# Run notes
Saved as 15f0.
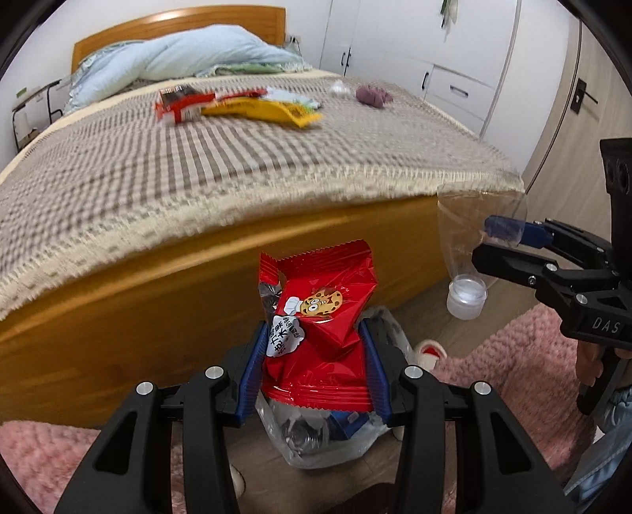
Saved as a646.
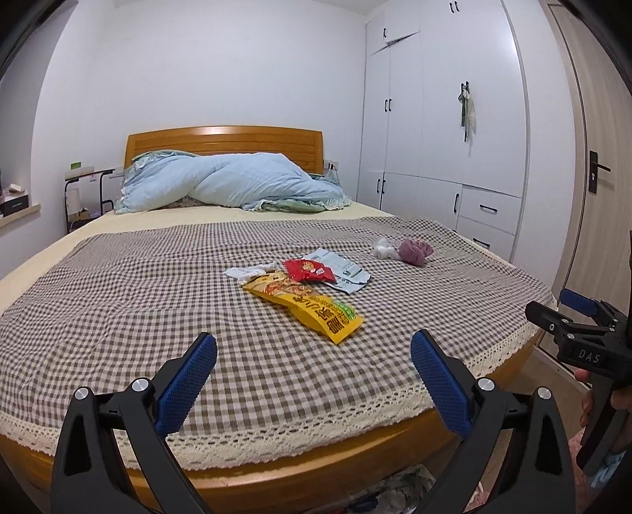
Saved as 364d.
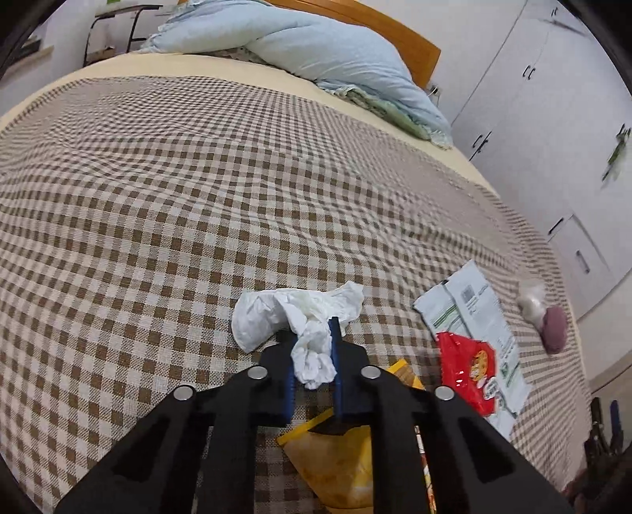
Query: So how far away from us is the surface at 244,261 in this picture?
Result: 0.134 metres
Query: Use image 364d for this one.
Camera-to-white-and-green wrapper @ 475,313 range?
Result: 0.191 metres
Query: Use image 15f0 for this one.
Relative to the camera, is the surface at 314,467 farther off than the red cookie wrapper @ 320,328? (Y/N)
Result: Y
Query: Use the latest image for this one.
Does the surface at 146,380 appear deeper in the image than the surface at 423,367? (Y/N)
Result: N
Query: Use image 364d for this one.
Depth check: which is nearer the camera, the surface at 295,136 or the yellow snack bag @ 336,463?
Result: the yellow snack bag @ 336,463
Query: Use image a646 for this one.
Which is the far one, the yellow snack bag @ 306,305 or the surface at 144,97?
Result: the surface at 144,97
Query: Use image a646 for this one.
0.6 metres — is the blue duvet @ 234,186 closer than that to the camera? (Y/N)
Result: N
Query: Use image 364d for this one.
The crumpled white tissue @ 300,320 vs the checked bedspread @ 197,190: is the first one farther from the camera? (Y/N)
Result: N
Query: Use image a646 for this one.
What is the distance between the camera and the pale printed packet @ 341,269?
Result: 0.525 metres
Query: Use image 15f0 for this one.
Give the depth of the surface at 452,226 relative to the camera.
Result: 0.122 metres
